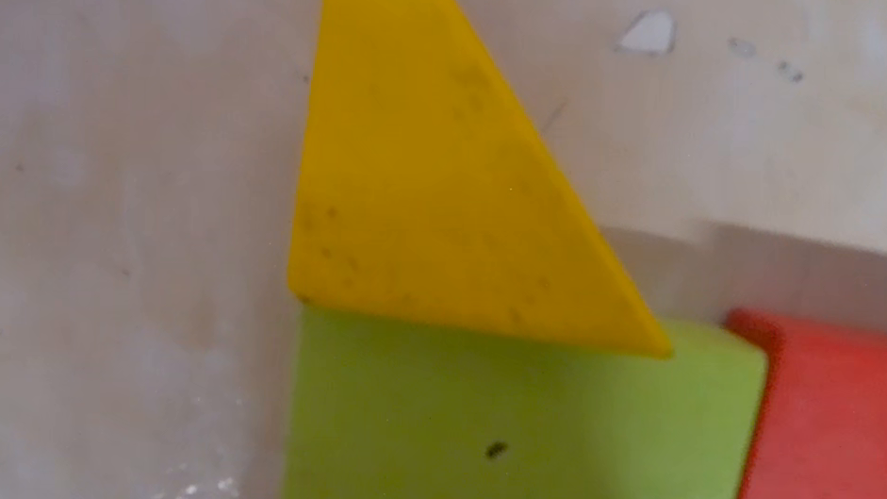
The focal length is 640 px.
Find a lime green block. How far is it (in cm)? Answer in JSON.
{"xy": [461, 434], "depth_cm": 8.4}
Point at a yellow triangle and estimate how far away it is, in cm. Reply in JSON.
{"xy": [442, 222], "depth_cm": 6.4}
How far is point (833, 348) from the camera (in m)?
0.08
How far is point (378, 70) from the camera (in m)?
0.06
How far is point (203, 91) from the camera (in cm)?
9.0
